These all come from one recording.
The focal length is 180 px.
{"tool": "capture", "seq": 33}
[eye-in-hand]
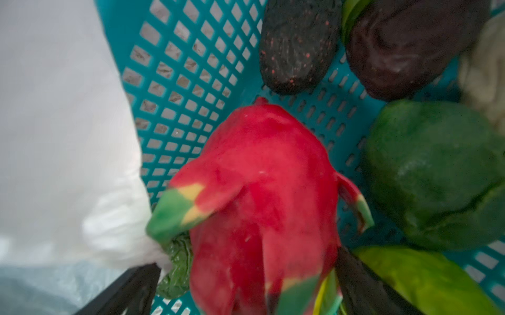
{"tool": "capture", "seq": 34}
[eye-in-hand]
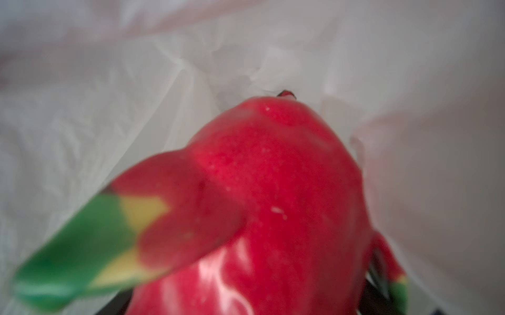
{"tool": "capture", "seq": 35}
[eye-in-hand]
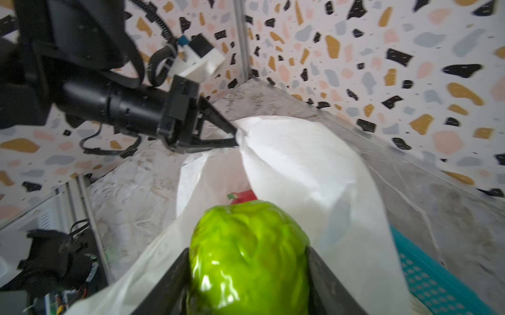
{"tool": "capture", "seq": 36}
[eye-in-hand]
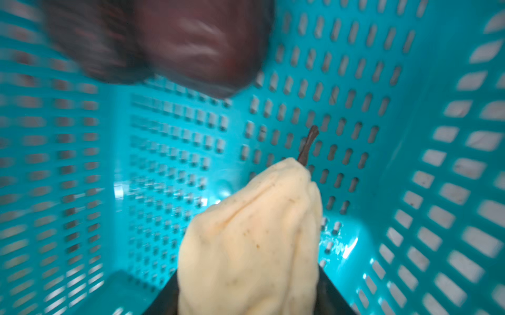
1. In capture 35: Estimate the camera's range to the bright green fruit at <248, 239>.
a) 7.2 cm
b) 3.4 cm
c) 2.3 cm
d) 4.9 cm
a)
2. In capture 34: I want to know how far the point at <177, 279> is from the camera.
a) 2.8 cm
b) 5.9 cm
b)
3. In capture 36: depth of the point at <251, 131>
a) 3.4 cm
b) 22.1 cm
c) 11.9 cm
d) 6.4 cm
c)
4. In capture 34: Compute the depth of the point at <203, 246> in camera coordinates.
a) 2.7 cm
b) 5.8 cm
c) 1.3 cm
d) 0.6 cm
b)
